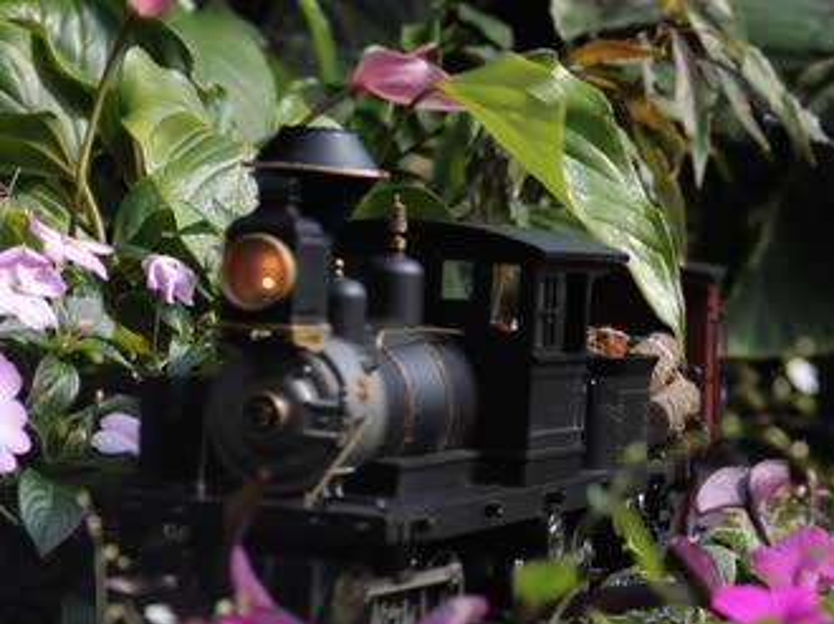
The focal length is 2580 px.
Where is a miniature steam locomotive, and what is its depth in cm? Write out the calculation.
Pixel: (395, 400)
Opposite edges: (142, 456), (713, 324)
Span in pixels = sqrt((713 - 142)^2 + (456 - 324)^2) = 586 px
Real span: about 27.7 cm
Distance from the camera = focal length * real span / span in pixels = 2580 * 27.7 / 586 = 122.0 cm
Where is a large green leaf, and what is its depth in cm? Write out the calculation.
Pixel: (577, 162)
Opposite edges: (494, 61), (683, 322)
Span in pixels = sqrt((683 - 494)^2 + (322 - 61)^2) = 322 px
Real span: about 18.4 cm
Distance from the camera = focal length * real span / span in pixels = 2580 * 18.4 / 322 = 147.4 cm
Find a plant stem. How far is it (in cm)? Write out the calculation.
Pixel: (94, 132)
Opposite edges: (74, 233), (130, 13)
Span in pixels = sqrt((130 - 74)^2 + (233 - 13)^2) = 227 px
Real span: about 13.8 cm
Distance from the camera = focal length * real span / span in pixels = 2580 * 13.8 / 227 = 156.8 cm
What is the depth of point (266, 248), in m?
1.13
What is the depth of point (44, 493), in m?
1.31
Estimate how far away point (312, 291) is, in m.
1.14
